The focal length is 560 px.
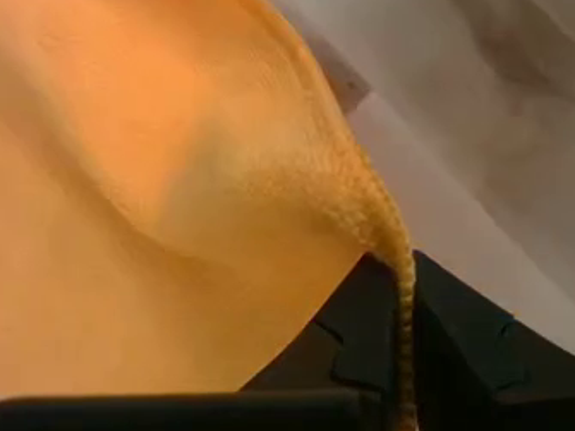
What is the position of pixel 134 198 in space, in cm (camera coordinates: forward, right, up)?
(15.1, -3.9, 0.5)

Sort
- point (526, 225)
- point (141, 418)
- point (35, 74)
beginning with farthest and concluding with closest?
1. point (35, 74)
2. point (526, 225)
3. point (141, 418)

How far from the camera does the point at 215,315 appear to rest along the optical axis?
14.9 centimetres

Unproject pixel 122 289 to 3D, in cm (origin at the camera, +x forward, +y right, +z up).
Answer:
(15.8, -4.4, -2.0)

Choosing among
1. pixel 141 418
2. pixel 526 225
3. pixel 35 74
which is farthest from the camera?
pixel 35 74

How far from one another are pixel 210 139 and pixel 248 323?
0.048 m

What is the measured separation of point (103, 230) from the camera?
6.22 inches

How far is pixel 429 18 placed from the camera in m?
0.138

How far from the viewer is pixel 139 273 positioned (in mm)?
156

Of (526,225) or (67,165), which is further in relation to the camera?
(67,165)

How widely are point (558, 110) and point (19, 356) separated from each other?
0.160 metres

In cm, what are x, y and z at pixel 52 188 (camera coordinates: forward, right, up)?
(16.1, -6.4, 0.8)

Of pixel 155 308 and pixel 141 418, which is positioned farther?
pixel 155 308

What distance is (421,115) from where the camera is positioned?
0.139 meters

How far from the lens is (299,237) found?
0.131 metres

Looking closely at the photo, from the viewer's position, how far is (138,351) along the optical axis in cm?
15.8

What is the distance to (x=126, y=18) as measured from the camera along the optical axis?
0.149m

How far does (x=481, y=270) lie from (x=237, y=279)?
0.061 m

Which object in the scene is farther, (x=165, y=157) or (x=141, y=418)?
(x=165, y=157)

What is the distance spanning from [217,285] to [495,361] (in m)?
0.094

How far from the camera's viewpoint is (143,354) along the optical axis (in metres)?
0.157

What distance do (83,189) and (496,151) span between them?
0.110 metres
